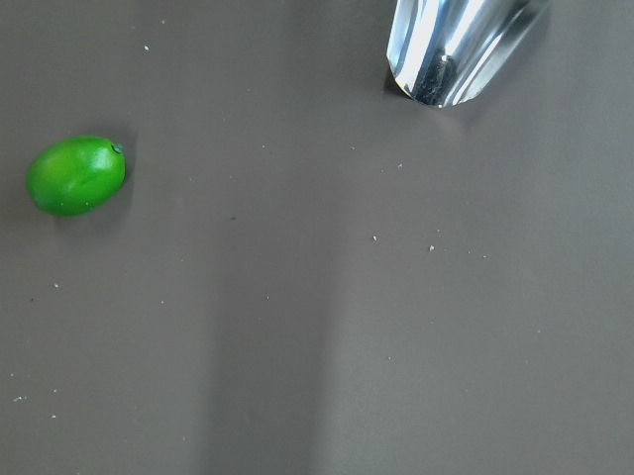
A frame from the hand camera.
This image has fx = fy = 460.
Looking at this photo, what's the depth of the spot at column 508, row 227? Along the camera's viewing axis, the spot at column 508, row 227 is 32.0 cm out.
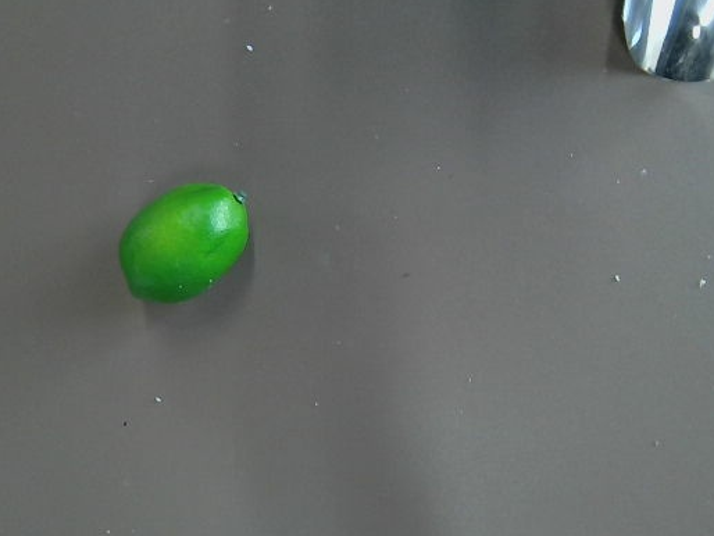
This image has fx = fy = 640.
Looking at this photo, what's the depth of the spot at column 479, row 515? Along the camera's viewing axis, the spot at column 479, row 515 is 34.3 cm out.
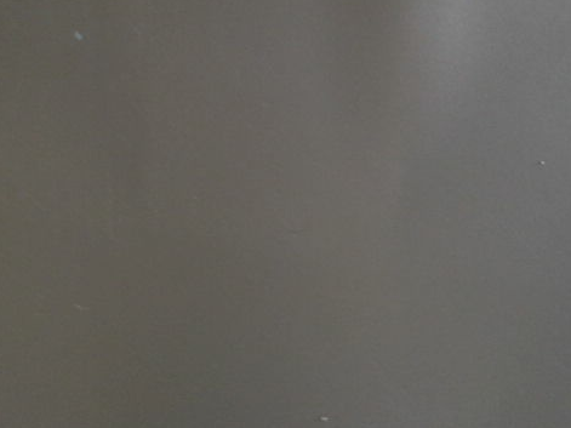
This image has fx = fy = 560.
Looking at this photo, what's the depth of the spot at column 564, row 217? Along the camera's viewing axis, the spot at column 564, row 217 is 32.4 cm out.
